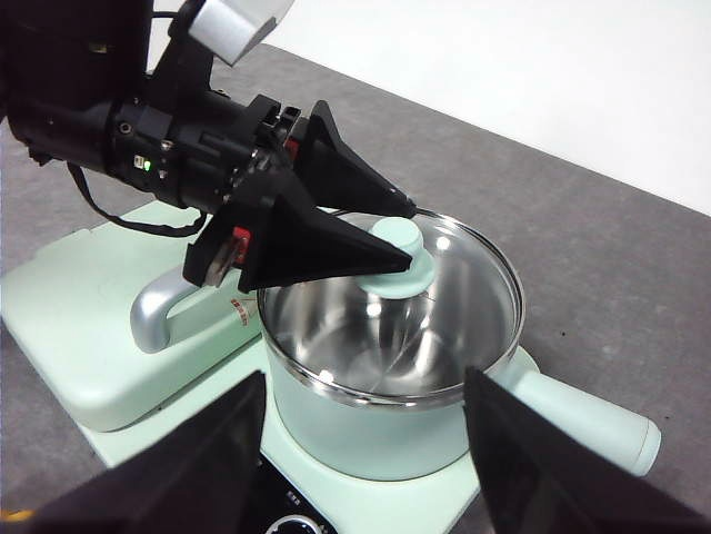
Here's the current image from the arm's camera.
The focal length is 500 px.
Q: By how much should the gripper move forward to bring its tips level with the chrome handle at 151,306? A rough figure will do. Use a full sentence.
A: To be level with the chrome handle at 151,306, the gripper must still advance 181 millimetres.
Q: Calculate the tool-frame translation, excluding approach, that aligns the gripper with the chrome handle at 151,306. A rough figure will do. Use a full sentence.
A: In the end effector's frame, pointing the fingers straight at the chrome handle at 151,306 calls for a shift of 134 millimetres to the left and 66 millimetres down.
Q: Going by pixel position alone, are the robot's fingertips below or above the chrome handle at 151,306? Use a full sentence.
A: In the image, the robot's fingertips are below the chrome handle at 151,306.
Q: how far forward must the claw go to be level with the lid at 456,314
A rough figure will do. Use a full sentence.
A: Depth-wise, along the approach, the lid at 456,314 lies in front of the fingers by 189 millimetres.
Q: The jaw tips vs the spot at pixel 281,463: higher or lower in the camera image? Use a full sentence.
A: In the camera image, the jaw tips appear higher than the spot at pixel 281,463.
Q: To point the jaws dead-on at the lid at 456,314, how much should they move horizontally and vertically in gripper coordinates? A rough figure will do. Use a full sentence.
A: Aligning the claw with the lid at 456,314 in the end effector's frame takes 59 millimetres to the right and 76 millimetres down.
